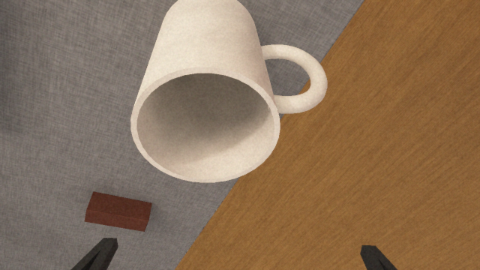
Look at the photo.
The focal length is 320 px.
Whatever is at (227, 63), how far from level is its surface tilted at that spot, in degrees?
Approximately 90°
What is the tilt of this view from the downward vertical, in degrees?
Approximately 40°
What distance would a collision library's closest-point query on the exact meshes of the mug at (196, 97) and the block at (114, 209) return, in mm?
Approximately 174 millimetres
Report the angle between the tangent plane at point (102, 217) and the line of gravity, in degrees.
Approximately 89°
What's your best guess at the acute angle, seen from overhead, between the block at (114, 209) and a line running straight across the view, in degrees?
Approximately 23°
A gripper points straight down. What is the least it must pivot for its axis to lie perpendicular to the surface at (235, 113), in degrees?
Approximately 90°
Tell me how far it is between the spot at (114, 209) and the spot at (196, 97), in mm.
Approximately 181 millimetres
